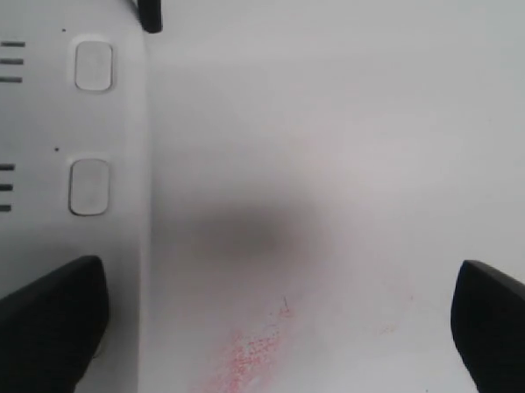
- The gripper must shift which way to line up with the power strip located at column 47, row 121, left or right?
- Left.
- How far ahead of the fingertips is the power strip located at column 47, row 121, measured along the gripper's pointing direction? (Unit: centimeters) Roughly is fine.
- About 4 centimeters, forward only.
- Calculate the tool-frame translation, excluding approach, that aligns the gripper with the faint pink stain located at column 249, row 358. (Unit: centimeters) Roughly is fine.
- Move the gripper 1 centimeter to the left and 4 centimeters down.
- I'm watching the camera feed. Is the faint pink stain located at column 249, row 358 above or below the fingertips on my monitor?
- In the photo, the faint pink stain located at column 249, row 358 is below the fingertips.
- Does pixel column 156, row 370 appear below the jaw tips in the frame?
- Yes.
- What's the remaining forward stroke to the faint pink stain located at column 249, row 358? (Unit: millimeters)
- 29 millimeters from the fingertips.
